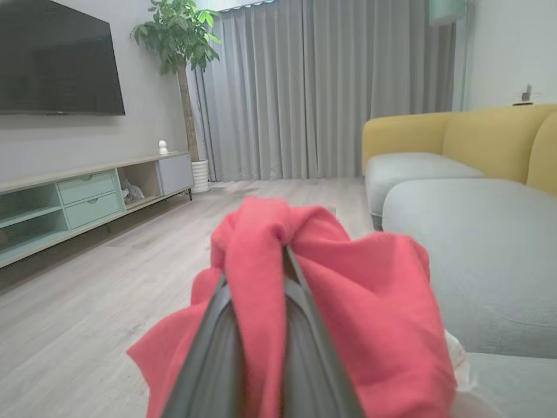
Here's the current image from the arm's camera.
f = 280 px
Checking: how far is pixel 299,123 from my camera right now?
Looking through the camera, pixel 299,123 is about 141.8 in away.

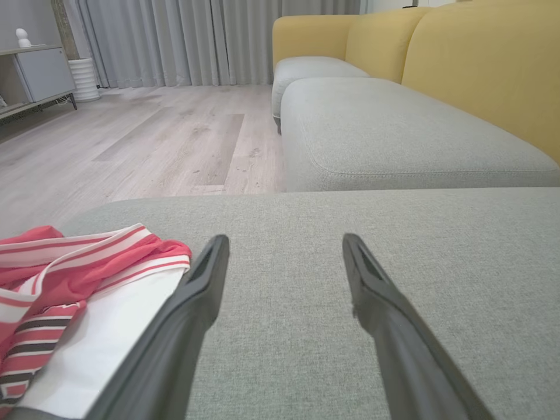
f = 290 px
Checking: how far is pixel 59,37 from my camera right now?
Looking through the camera, pixel 59,37 is about 100.6 in away.

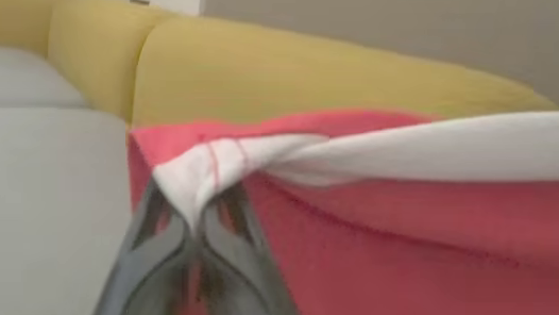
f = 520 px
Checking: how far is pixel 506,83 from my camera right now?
Looking through the camera, pixel 506,83 is about 33.6 in away.

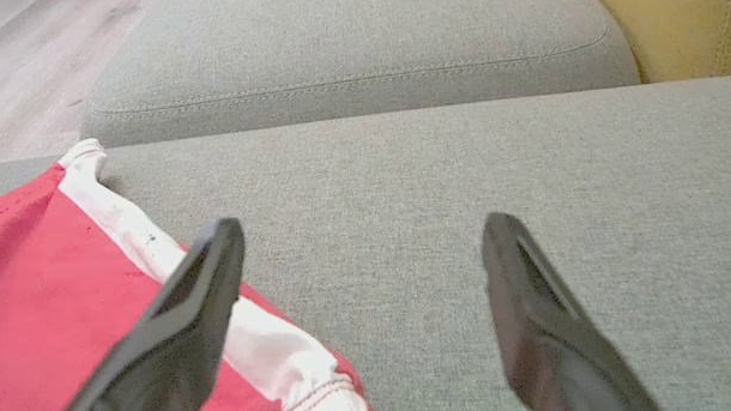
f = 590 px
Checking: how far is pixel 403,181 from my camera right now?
Looking through the camera, pixel 403,181 is about 12.7 in away.

